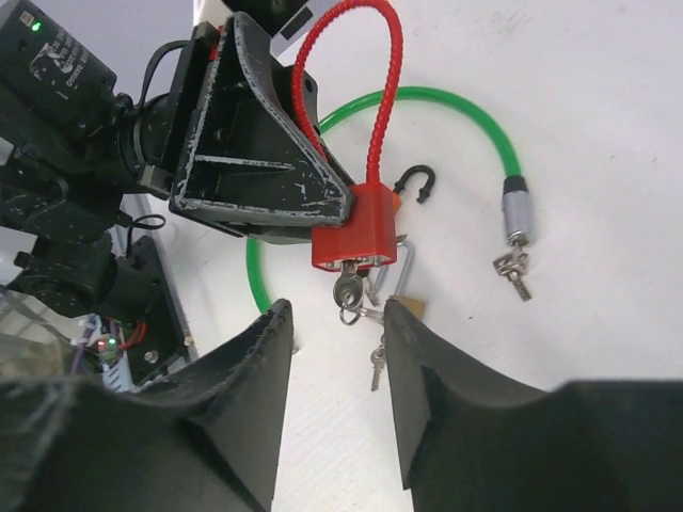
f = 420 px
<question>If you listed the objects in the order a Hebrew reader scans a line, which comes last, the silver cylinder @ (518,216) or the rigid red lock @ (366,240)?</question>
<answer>The rigid red lock</answer>
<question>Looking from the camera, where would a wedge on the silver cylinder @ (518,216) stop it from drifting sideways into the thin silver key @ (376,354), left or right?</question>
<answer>Left</answer>
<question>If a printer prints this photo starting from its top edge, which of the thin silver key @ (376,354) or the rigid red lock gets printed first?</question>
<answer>The rigid red lock</answer>
